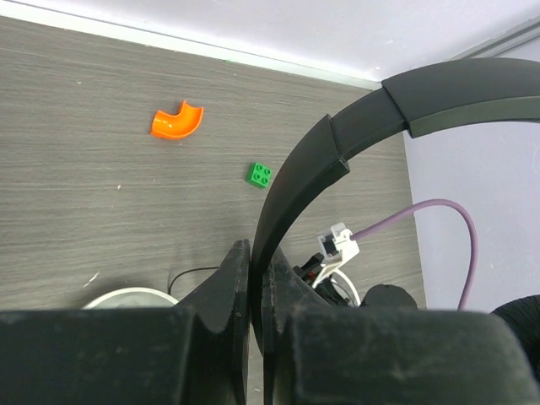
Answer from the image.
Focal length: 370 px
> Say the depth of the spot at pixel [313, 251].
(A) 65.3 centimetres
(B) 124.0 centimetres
A
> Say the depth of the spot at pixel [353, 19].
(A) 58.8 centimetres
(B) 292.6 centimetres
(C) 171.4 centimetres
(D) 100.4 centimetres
A
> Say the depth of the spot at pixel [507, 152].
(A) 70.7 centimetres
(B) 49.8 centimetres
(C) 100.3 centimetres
A
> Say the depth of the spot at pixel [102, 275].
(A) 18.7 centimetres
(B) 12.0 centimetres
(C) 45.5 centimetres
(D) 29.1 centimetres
C
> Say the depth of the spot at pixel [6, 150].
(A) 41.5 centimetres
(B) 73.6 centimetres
A
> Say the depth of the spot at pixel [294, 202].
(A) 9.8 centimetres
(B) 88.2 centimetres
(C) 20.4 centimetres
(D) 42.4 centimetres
A
